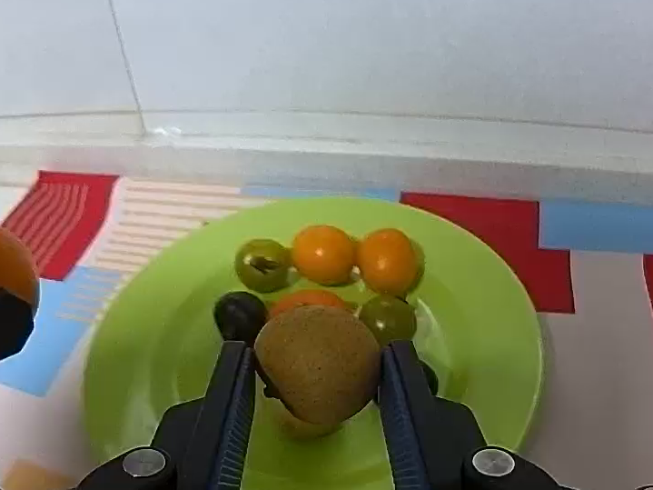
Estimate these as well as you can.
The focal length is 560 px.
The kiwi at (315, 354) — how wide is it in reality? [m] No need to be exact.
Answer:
0.02m
